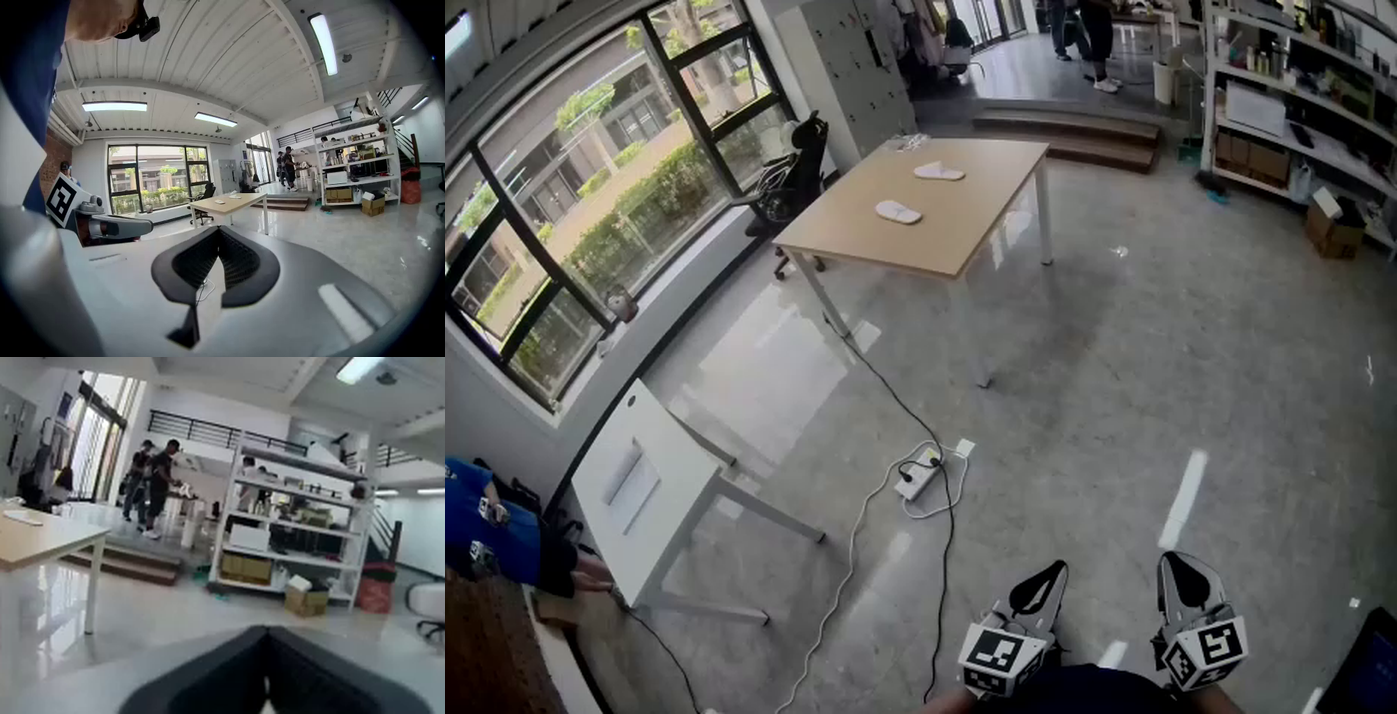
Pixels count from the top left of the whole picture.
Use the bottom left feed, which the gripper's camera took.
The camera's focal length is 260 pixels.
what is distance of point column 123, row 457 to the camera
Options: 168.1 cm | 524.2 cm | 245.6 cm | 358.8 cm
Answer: 524.2 cm
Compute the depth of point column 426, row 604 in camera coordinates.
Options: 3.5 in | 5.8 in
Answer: 5.8 in
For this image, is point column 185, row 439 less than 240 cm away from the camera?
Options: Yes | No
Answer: No
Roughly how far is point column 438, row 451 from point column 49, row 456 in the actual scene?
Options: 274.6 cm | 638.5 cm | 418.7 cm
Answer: 638.5 cm
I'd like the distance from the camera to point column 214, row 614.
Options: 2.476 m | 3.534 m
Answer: 2.476 m
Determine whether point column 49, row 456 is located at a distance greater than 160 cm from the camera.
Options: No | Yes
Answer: Yes
